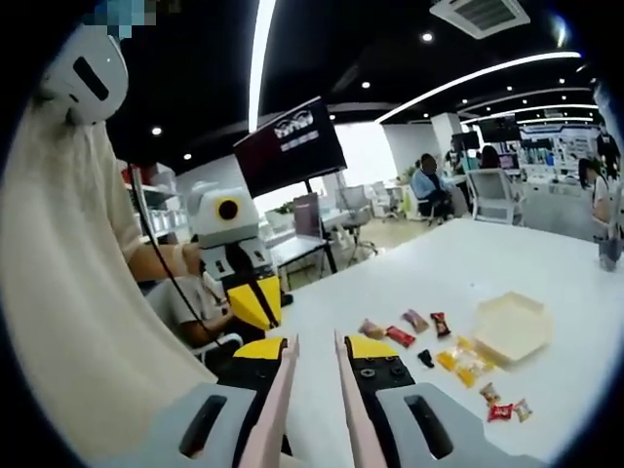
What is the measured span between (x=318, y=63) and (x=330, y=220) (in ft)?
7.789

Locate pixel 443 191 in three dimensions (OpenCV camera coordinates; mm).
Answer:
(1530, -605, 2098)

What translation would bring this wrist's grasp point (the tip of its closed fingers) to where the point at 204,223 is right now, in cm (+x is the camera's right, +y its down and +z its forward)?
(-13.6, -7.5, 7.9)

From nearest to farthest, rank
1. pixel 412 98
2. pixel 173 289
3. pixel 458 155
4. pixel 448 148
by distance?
pixel 173 289, pixel 458 155, pixel 412 98, pixel 448 148

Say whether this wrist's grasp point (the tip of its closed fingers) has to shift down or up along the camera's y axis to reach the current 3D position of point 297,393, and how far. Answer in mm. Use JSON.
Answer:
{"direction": "down", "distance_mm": 257}

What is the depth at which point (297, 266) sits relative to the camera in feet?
10.713

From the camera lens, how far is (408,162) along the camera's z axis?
5.132 metres

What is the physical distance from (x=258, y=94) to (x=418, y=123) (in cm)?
525.8

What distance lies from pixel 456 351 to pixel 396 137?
19.755 feet

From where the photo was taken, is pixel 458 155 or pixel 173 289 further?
pixel 458 155

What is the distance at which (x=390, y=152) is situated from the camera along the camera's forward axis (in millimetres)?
5095

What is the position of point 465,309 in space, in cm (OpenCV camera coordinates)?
(37.9, 17.2, 40.3)

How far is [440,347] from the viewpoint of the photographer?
1.110 ft

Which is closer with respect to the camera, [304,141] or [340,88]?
[304,141]

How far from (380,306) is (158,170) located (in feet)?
12.397

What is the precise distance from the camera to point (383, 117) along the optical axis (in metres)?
4.599

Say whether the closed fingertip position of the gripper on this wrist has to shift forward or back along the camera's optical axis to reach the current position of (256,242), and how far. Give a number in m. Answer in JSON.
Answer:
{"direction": "forward", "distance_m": 0.113}

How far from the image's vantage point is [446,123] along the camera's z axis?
4.455m

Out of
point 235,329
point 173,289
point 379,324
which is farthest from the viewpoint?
point 235,329

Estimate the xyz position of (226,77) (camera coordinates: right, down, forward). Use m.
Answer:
(-1.179, -2.175, 1.892)

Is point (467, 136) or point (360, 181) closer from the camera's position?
point (467, 136)

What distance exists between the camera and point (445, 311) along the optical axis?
0.435 m

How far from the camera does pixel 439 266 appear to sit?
647 mm

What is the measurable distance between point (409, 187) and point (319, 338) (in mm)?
3886

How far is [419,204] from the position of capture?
7.699 ft

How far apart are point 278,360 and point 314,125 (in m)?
0.907

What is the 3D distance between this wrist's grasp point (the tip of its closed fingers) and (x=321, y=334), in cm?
43.7
